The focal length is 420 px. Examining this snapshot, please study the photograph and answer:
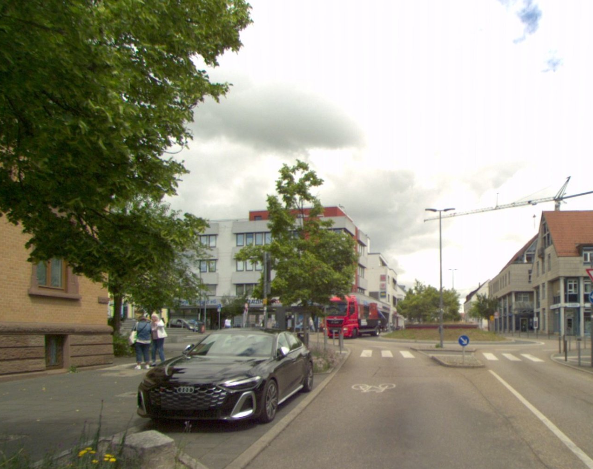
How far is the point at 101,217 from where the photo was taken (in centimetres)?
306

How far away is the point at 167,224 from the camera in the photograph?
3.67 metres

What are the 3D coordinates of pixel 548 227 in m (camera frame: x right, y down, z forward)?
(32.68, -1.64, 50.55)

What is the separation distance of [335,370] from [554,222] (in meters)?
48.3

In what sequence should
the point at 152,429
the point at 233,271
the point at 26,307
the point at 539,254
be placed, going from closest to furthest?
the point at 152,429, the point at 26,307, the point at 539,254, the point at 233,271

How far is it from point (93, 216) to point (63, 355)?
36.5 ft

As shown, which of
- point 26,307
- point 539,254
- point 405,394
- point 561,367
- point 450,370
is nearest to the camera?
point 405,394

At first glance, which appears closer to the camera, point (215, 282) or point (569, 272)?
point (569, 272)

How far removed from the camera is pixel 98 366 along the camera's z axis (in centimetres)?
1385

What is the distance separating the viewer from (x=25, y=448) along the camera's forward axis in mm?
6125

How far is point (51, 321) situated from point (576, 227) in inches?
2142

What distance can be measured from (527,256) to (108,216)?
250ft

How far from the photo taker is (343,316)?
35.8 m

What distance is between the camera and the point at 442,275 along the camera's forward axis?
932 inches

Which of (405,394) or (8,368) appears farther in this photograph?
(8,368)

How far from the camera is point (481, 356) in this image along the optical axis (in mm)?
18942

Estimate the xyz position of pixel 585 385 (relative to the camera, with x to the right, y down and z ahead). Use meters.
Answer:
(7.50, 3.78, 9.19)

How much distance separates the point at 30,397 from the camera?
973cm

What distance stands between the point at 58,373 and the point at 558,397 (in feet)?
42.3

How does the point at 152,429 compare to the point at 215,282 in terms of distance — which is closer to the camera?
the point at 152,429

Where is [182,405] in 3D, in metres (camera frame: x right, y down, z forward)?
(-1.49, 2.32, 5.92)

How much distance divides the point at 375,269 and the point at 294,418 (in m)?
71.5

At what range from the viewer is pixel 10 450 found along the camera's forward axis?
6020 mm
